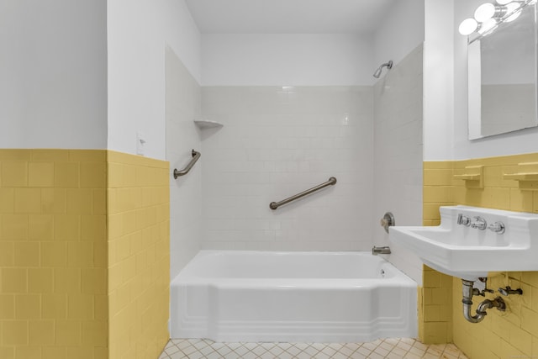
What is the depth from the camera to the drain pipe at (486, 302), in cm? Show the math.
Edges: (462, 303), (505, 303)
Actual size across the view ≈ 19.8 cm
Size in the image = 505 − 462 = 43 px
Focal length ≈ 280 px
Distance from the camera = focal length × actual size ÷ size in the image = 280 × 19.8 ÷ 43 = 128.9 cm
